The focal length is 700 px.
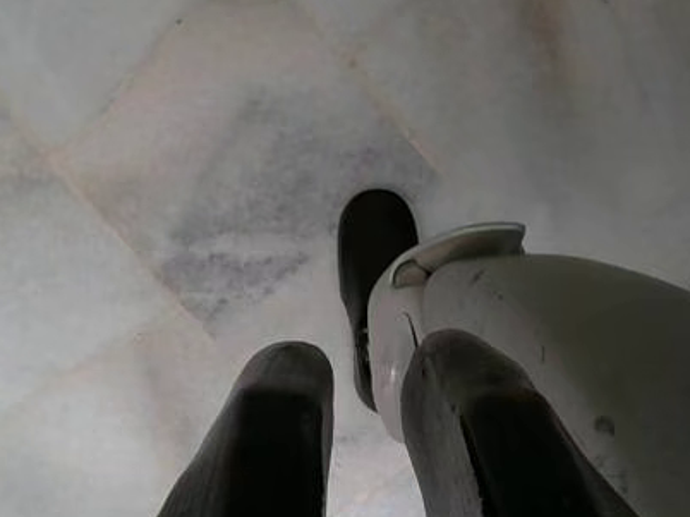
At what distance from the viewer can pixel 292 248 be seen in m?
0.629

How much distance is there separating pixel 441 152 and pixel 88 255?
331mm

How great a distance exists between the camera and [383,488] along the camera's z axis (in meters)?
0.643

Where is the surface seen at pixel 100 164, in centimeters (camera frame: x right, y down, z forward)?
(-21.9, -8.4, 62.3)

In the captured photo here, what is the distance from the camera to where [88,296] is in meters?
0.632

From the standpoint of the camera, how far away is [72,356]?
637 millimetres

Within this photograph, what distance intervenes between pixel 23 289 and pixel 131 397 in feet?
0.462

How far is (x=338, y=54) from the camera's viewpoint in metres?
0.620

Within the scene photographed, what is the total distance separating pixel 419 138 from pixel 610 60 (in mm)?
176

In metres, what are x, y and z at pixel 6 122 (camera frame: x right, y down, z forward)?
(-0.303, -0.121, 0.621)

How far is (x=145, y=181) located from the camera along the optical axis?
62.5cm

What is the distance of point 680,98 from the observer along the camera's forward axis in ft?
2.061

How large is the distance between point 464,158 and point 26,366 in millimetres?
446

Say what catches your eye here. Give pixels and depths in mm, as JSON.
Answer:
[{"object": "floor tiles", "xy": [21, 165], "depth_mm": 624}]

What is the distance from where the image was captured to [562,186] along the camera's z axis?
2.065ft
